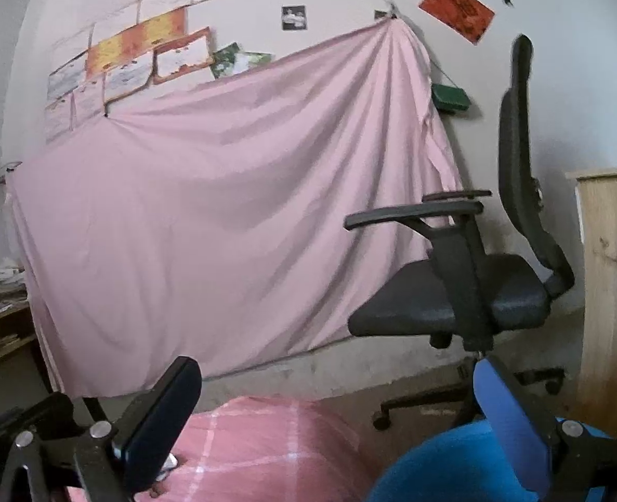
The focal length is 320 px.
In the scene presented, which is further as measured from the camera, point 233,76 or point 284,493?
point 233,76

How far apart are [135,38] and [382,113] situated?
117.8cm

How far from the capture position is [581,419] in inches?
18.19

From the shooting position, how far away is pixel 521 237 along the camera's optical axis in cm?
111.8

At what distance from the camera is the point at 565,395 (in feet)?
2.321

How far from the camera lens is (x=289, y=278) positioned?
1110mm

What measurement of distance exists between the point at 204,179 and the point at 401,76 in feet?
2.679

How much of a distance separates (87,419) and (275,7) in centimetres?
212.5

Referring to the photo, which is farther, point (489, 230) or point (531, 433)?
point (489, 230)

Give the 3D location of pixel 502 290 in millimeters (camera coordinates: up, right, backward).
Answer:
(-73, 384, -545)

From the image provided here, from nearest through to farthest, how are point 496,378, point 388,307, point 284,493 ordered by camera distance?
point 496,378 → point 284,493 → point 388,307

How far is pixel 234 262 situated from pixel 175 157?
45.3 cm

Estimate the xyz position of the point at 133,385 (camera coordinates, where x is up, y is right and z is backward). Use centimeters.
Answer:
(-55.1, -75.5, -112.1)

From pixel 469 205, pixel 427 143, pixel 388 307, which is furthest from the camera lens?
pixel 427 143

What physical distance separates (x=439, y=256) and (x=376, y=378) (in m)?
0.884

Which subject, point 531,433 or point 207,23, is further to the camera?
point 207,23

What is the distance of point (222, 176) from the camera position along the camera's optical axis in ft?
3.548

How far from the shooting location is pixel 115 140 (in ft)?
3.522

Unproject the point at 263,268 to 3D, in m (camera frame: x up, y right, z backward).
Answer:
(-0.061, -0.156, -1.107)

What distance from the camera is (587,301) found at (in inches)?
17.95

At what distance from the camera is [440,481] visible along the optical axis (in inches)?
10.17

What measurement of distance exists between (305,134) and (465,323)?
0.842 metres

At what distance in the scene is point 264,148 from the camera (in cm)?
108.0
